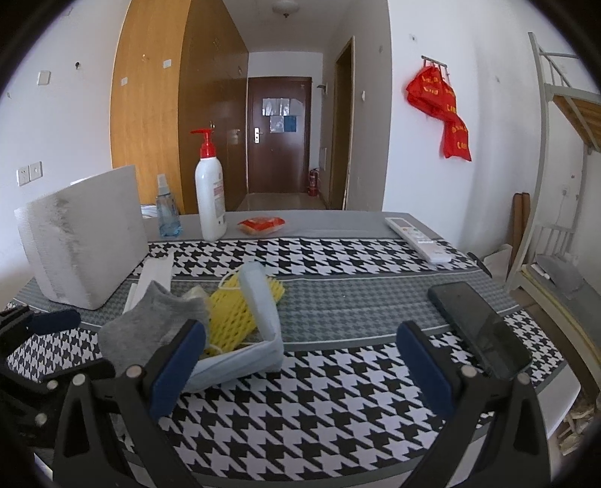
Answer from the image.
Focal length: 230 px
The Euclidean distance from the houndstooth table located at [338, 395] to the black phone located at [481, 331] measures 7 inches.
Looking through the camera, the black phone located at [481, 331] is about 7 inches away.
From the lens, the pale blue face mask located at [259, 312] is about 7 inches away.
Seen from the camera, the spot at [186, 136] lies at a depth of 51 inches.
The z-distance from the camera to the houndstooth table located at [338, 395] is 6 inches.
